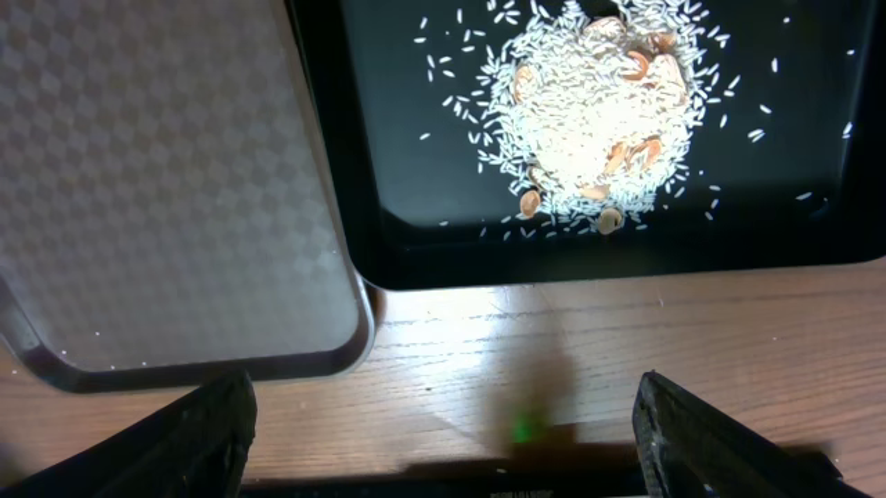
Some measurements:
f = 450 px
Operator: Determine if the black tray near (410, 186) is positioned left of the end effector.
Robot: yep
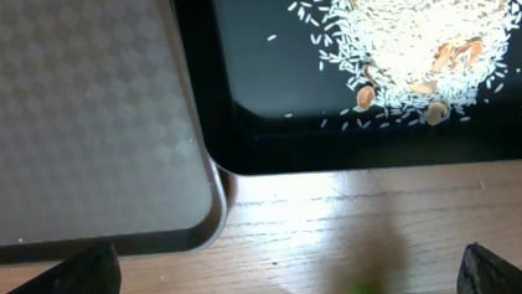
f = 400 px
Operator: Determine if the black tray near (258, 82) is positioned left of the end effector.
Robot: yep
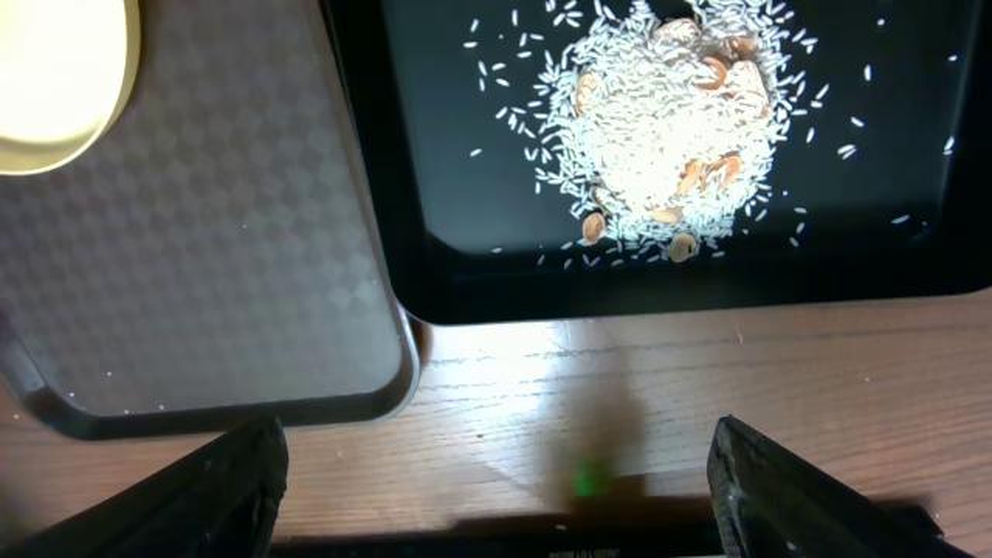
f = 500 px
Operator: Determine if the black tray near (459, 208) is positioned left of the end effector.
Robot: yep
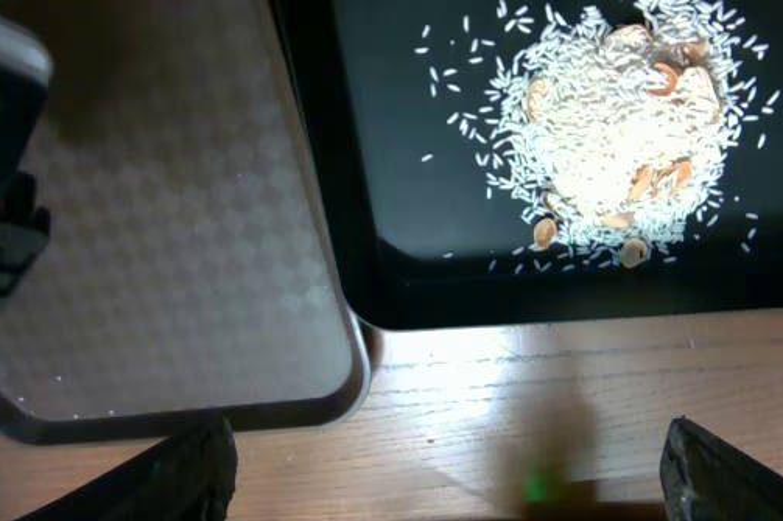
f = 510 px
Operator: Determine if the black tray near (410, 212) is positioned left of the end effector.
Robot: yep
